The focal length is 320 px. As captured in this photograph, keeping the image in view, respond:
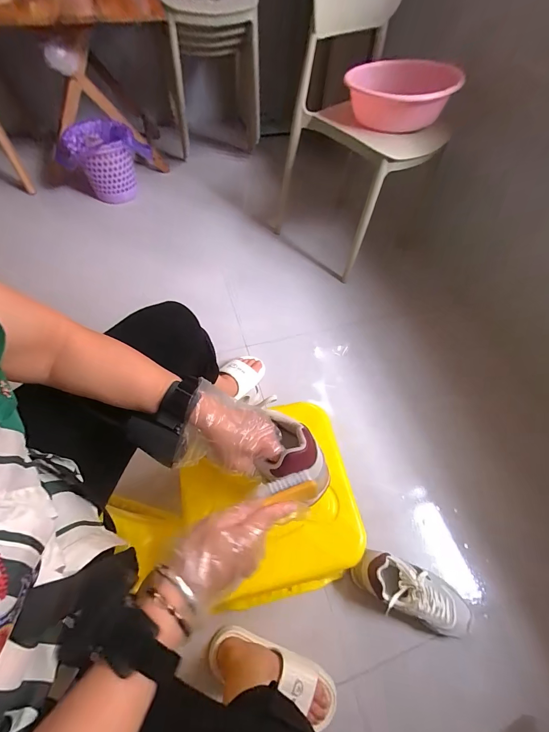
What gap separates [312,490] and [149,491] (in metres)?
0.477

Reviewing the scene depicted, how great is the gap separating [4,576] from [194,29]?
151.7cm

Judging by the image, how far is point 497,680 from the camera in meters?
0.593

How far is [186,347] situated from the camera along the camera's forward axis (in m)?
0.566

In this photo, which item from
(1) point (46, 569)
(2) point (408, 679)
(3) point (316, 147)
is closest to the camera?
(1) point (46, 569)

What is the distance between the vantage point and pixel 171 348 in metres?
0.567

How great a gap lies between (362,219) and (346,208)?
0.238 feet

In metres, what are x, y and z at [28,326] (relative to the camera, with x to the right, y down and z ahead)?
(-0.236, -0.038, 0.306)

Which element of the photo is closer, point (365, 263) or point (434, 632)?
point (434, 632)

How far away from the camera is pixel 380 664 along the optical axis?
61.6 cm

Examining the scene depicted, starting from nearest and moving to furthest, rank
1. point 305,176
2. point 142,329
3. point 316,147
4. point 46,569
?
point 46,569 → point 142,329 → point 316,147 → point 305,176

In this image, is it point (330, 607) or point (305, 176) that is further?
point (305, 176)

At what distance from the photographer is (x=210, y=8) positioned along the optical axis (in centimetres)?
111.5

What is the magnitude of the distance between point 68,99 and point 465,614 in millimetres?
1785

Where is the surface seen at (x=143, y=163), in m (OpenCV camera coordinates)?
(-0.584, -0.901, 1.413)

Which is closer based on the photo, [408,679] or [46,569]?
[46,569]

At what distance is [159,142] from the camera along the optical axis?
149.2cm

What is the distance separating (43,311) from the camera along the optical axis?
1.049 feet

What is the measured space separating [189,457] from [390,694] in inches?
25.46

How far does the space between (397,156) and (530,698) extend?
3.862 feet

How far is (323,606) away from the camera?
2.139 ft

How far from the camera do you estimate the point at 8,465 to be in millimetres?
209

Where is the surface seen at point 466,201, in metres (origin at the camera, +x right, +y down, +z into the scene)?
(0.657, -0.563, 1.084)
